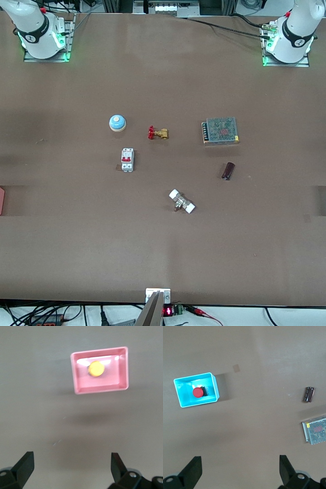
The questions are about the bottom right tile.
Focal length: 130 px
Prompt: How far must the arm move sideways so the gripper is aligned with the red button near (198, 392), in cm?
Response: 17.8 left

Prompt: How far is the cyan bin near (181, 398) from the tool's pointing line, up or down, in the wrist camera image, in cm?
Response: 7.1 up

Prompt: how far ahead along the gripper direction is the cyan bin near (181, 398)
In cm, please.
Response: 34.5

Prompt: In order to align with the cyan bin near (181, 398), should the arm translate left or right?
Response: left

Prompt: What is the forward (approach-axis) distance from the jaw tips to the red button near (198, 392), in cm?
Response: 32.3

